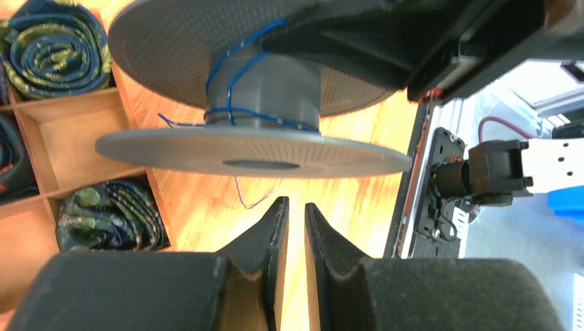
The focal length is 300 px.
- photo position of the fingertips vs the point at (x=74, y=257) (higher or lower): higher
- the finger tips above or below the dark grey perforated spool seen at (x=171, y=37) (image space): below
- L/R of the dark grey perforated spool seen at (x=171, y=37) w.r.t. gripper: left
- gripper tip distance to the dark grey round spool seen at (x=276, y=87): 7.1 cm
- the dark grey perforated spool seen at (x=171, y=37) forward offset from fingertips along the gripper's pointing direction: 7.2 cm
